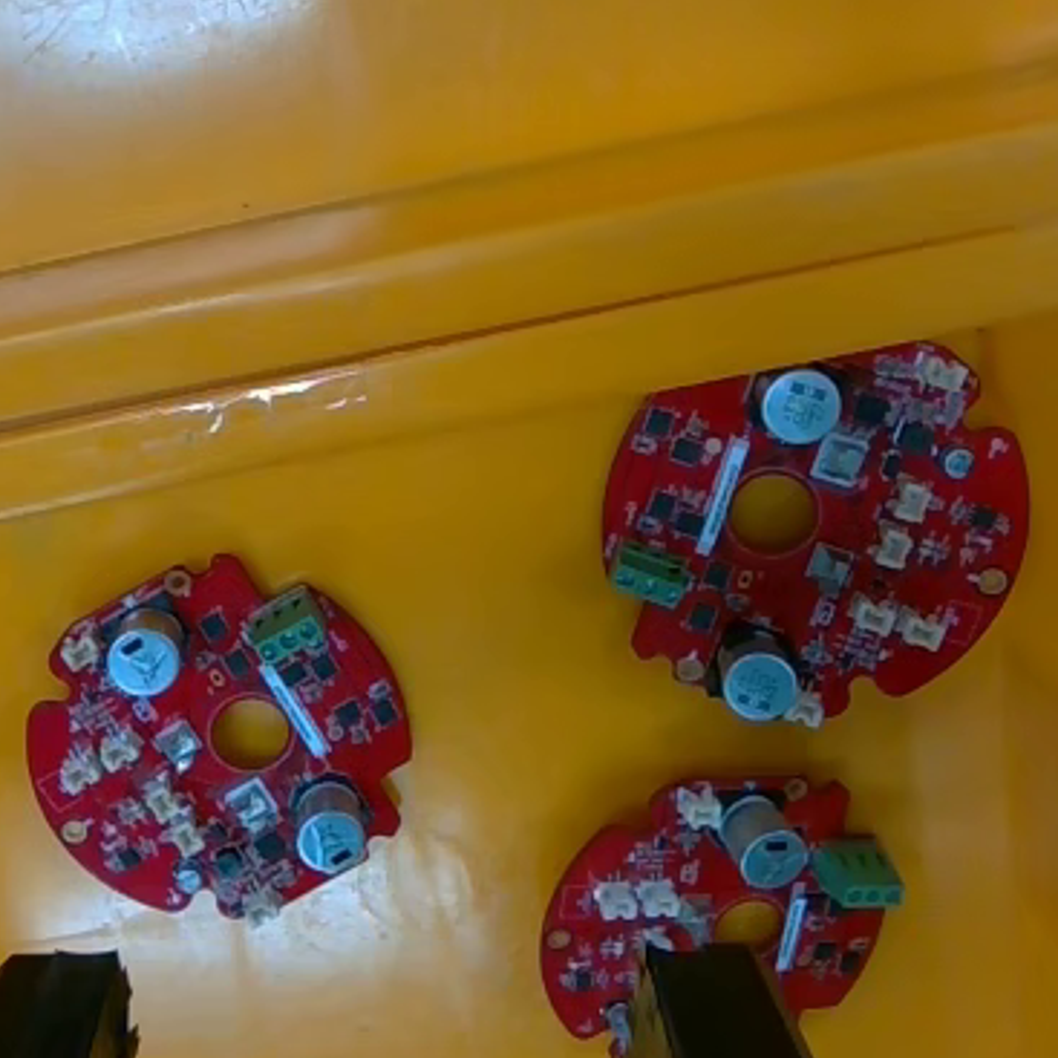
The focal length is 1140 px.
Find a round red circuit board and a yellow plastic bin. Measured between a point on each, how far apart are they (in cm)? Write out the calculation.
Round red circuit board: at (673, 872), depth ≈ 27.9 cm
Yellow plastic bin: at (110, 79), depth ≈ 24.0 cm
Offset across the image ≈ 22.4 cm
Depth offset = 27.9 - 24.0 = 3.9 cm
Straight-line distance = √(offset across the image² + depth offset²) = √(22.4² + 3.9²) = 22.7 cm
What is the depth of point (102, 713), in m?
0.27
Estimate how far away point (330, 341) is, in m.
0.19
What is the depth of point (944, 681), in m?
0.27
